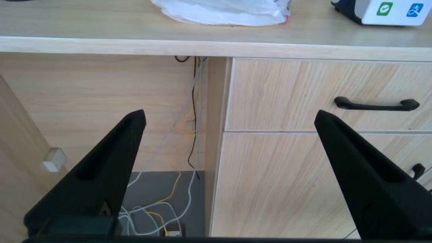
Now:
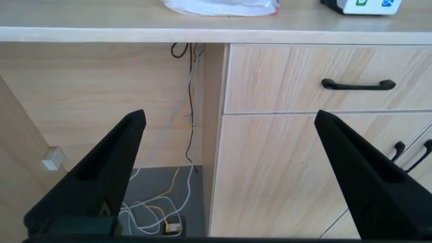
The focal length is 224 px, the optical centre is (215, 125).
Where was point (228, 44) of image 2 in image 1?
[230, 58]
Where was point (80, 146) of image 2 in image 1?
[82, 148]
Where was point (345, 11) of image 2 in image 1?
[364, 22]
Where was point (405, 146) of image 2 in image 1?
[424, 168]
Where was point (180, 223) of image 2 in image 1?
[180, 230]
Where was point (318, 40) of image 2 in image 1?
[333, 56]
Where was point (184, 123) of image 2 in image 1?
[187, 129]
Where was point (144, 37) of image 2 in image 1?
[136, 49]
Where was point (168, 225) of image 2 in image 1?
[167, 232]
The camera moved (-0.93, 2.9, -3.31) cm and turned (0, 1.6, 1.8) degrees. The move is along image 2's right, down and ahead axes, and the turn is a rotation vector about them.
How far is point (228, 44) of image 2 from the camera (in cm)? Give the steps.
Same point in image 1: (230, 58)
Lens distortion: small
Without the rotation = (230, 58) rotated by (0, -1.6, -1.8) degrees = (222, 58)
Shift in y = 58 - 44 = 14 px
Pixels from centre = 58 - 125 = -67 px
Depth = (focal length * move down - pixels from centre * move ahead) / shift = (224 * 2.9 - (-67) * (-3.31)) / 14 = (649.6 - 221.77) / 14 = 427.83 / 14 = 30.6 cm
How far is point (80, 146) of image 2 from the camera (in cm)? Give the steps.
Same point in image 1: (82, 148)
Lens distortion: small
Without the rotation = (82, 148) rotated by (0, -1.6, -1.8) degrees = (74, 153)
Shift in y = 153 - 146 = 7 px, too small to triangulate
Estimated depth ~ 106.9 cm
